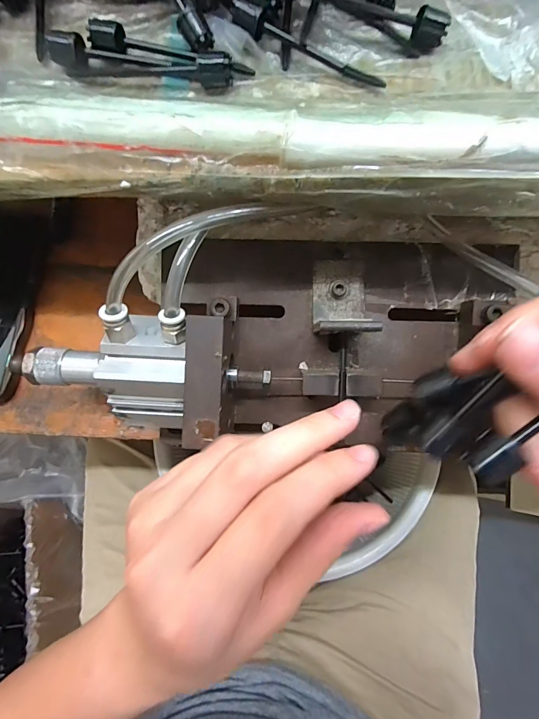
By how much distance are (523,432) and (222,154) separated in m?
0.171

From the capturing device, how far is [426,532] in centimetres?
41.6

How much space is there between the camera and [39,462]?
1.579 ft

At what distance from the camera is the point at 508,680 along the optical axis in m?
0.937

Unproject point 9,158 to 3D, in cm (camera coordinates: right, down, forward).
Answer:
(-12.8, -9.9, 17.7)

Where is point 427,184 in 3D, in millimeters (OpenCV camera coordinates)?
(77, -85, 174)

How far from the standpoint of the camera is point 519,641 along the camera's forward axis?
94.3cm

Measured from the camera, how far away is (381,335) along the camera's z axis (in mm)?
252

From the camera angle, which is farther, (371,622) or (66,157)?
(371,622)

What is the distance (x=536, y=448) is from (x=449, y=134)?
140mm

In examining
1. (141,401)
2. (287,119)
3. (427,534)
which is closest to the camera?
(287,119)

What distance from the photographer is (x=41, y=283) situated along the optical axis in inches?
12.13

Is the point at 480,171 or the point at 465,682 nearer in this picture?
the point at 480,171

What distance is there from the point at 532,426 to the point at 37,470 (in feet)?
1.774

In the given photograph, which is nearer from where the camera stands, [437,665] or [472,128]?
[472,128]

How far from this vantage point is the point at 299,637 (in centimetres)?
36.1

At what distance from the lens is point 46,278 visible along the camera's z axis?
309 millimetres

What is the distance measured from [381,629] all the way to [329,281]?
35.5 cm

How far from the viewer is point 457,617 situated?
1.223ft

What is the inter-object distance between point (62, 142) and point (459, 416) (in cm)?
21.3

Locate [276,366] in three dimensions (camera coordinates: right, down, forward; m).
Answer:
(0.005, 0.005, 0.256)

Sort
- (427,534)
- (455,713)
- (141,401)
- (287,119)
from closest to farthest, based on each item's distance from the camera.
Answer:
(287,119), (141,401), (455,713), (427,534)

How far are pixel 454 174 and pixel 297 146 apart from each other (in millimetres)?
76
